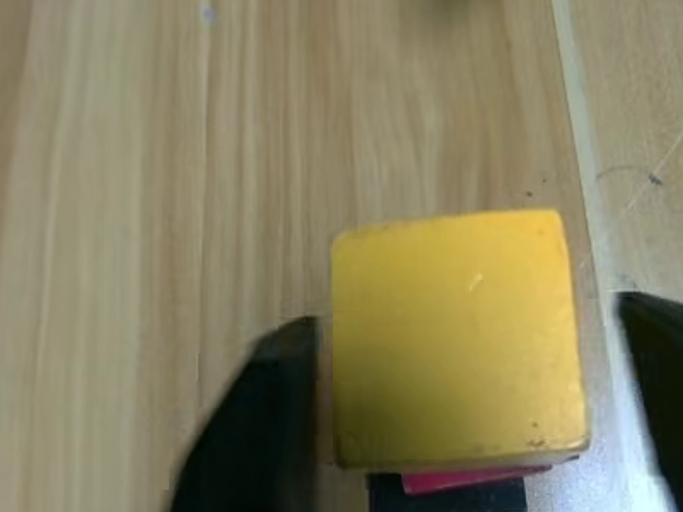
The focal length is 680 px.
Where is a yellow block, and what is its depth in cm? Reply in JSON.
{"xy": [453, 333], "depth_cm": 12.4}
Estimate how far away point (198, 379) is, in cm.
23.8
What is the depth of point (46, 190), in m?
0.27
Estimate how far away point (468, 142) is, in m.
0.26
